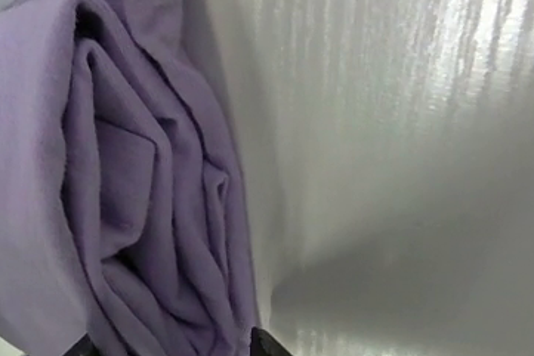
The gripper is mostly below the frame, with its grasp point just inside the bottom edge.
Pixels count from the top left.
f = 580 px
- How far do the fingertips need to slide left or right to match up with the fabric at (x=79, y=204)?
- left: 0.9 inches
- The fabric at (x=79, y=204) — how far ahead of the fingertips along the approach axis?
- about 0.7 inches
